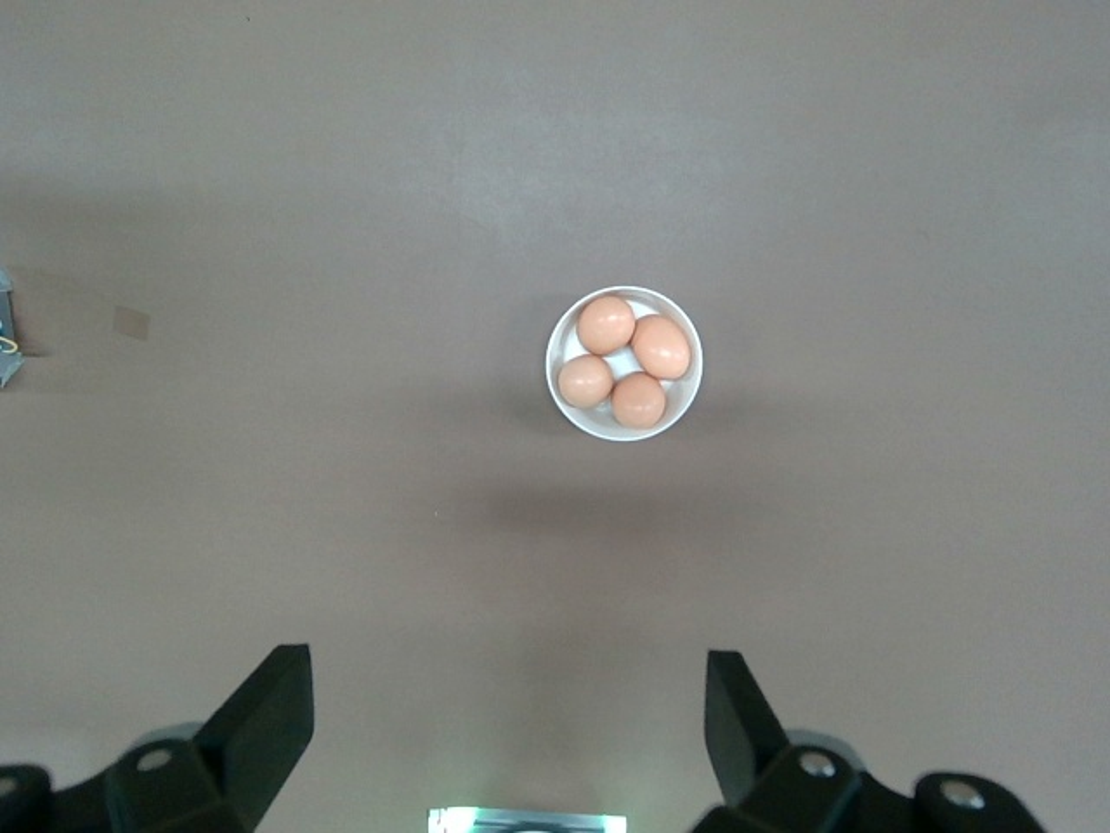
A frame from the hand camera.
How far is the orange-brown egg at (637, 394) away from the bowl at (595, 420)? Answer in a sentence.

The actual distance between the orange-brown egg at (637, 394) and the bowl at (595, 420) is close to 1.6 in.

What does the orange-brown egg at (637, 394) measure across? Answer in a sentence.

Measured across, the orange-brown egg at (637, 394) comes to 1.6 in.

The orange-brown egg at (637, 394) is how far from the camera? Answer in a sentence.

The orange-brown egg at (637, 394) sits 20.5 in from the camera.

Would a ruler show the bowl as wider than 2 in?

Yes.

